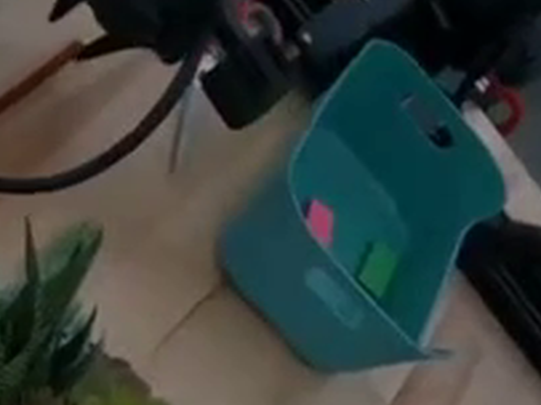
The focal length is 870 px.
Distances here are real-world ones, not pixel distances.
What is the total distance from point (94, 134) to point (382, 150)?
0.770ft

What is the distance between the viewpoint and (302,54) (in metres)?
0.665

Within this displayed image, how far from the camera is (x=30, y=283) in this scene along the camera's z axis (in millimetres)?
300

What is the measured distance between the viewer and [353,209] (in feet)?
2.078

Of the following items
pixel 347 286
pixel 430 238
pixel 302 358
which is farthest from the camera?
pixel 430 238

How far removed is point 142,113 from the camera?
0.535 metres

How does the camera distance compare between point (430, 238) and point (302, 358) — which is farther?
point (430, 238)

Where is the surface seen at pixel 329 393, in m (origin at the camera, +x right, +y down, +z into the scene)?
(0.035, 0.117, 0.537)

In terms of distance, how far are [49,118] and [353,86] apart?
0.237m

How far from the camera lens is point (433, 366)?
0.623 meters

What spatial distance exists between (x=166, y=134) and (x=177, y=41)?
142 millimetres

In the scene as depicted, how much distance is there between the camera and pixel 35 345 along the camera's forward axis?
0.950 feet

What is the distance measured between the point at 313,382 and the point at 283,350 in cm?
2.8

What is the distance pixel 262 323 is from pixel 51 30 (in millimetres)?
215

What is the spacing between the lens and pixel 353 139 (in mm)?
653

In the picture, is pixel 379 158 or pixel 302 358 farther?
pixel 379 158

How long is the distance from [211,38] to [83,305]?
147 millimetres

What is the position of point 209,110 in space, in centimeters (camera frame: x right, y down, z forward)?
(-4.2, -5.9, 57.8)

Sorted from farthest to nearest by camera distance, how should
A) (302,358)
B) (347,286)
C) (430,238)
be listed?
1. (430,238)
2. (302,358)
3. (347,286)

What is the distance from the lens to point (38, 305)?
0.296 metres

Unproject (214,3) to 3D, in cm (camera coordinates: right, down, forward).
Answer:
(-2.6, -8.6, 39.3)

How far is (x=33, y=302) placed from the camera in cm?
29.6

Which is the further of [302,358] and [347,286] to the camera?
[302,358]
